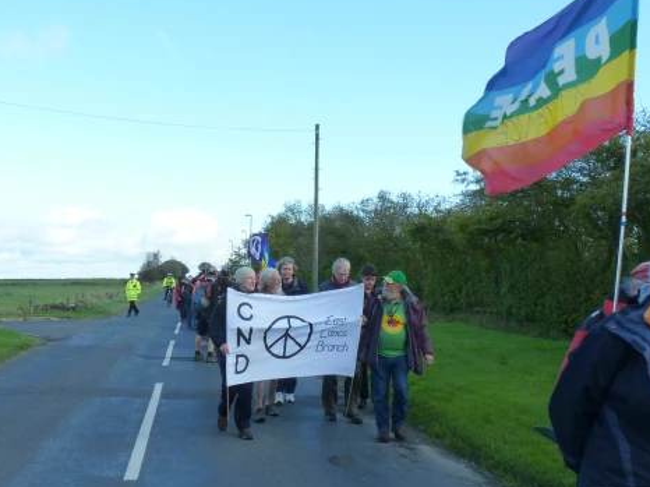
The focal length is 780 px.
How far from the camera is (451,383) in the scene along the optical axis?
12190mm

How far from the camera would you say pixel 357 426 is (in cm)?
967

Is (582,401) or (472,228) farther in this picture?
(472,228)

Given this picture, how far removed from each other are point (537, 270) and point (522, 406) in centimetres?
1200

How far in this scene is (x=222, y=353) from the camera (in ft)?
30.7

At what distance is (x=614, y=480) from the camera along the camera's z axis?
2.80m

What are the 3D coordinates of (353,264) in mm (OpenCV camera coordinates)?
(1628, 1208, 43986)

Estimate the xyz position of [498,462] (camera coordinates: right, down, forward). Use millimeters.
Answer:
(1693, 2132, 7417)

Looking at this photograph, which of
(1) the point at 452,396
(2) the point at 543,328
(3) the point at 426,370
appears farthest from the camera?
(2) the point at 543,328

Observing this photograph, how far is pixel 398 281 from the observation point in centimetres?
883

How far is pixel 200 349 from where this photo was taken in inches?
670

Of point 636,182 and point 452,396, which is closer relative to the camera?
point 452,396

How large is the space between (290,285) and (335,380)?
6.74 feet

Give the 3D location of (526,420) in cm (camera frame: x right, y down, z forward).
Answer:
(239, 210, 905)

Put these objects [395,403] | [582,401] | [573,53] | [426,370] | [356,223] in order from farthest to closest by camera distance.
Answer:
[356,223] → [426,370] → [395,403] → [573,53] → [582,401]

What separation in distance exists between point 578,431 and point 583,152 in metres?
3.94

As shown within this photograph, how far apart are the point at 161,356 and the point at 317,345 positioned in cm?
817

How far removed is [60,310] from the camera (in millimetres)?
37657

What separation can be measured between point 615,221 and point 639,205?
1.93 metres

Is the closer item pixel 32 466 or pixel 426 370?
pixel 32 466

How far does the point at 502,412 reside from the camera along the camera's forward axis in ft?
31.6

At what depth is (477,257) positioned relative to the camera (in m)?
26.5

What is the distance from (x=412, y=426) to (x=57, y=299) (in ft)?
165
